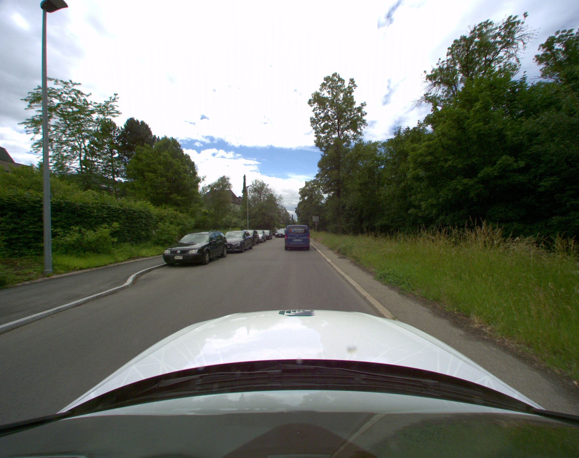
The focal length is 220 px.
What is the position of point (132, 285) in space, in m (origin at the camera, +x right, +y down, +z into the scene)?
(-4.51, 1.58, 6.06)

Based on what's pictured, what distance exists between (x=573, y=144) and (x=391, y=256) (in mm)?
6241

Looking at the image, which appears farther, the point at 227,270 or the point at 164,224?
the point at 164,224

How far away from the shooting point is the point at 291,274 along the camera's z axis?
23.9ft

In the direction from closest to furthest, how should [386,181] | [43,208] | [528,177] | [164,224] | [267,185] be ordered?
[43,208], [528,177], [164,224], [386,181], [267,185]

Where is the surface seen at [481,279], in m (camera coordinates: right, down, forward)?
(3.79, 1.02, 4.36)

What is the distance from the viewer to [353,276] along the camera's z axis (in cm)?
655

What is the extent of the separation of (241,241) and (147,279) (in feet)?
25.5

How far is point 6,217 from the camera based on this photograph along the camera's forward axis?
20.9 ft

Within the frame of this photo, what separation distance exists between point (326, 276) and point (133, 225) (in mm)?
10007

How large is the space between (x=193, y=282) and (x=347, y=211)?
34.9 meters

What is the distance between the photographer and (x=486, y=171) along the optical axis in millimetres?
9511

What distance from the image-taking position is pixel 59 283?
5.88 m

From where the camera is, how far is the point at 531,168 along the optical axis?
29.6 feet

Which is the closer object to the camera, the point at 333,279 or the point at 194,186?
the point at 333,279

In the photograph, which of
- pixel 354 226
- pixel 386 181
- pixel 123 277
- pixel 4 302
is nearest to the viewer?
pixel 4 302

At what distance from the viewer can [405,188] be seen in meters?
22.0

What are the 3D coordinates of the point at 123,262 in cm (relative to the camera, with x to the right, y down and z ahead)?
(-716, 144, 912)

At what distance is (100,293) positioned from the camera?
5076 millimetres

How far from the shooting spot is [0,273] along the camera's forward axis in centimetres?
536

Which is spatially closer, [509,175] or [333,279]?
[333,279]

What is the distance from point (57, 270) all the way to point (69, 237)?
1445 mm

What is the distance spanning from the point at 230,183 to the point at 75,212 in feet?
85.0
